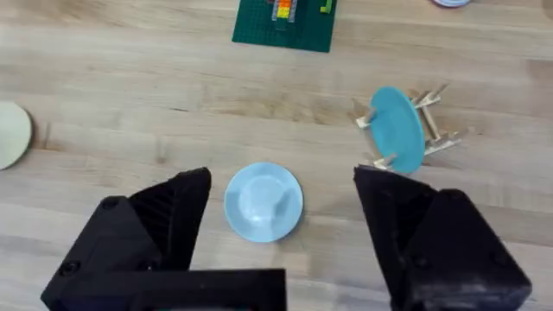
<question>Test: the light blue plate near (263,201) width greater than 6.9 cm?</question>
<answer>yes</answer>
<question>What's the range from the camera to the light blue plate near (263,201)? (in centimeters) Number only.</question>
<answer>45.8</answer>
